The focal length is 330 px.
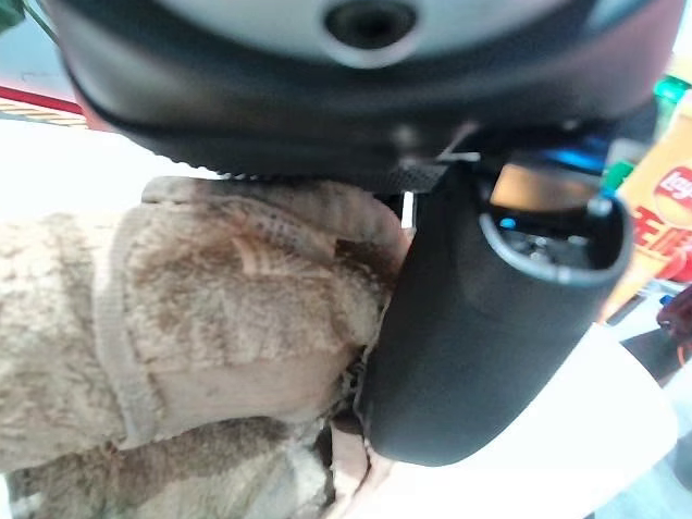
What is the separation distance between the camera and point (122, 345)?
6.5 centimetres

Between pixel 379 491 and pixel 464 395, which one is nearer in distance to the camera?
pixel 464 395

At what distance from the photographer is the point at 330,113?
2.08 inches

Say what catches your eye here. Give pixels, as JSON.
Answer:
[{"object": "fluffy tan cloth", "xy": [214, 324]}]

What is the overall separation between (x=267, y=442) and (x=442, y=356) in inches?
2.22

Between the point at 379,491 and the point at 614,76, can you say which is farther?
the point at 379,491

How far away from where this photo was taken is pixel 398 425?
2.72 inches

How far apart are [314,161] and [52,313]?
0.195 ft

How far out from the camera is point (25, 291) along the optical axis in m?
0.065

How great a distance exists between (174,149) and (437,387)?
6.8 cm

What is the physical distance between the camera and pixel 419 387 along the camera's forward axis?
6.4 centimetres

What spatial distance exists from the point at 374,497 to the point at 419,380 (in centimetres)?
5.8

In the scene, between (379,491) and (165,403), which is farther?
(379,491)

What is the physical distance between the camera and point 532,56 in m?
0.041

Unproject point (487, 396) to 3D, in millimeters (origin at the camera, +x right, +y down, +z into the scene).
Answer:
(28, 27, 61)

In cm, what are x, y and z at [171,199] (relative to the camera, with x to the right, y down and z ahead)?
(-3.5, -1.2, 6.9)

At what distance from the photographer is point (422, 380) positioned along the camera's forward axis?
0.207 ft

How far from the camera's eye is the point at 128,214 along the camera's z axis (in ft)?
0.225
